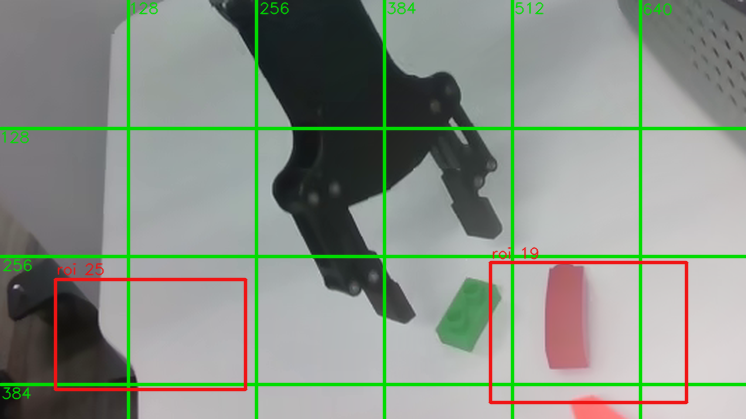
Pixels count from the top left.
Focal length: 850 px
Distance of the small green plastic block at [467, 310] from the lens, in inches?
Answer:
15.0 inches.
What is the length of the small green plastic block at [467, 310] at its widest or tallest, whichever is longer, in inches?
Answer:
1.3 inches.
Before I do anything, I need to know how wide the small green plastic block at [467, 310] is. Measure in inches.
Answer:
0.7 inches.
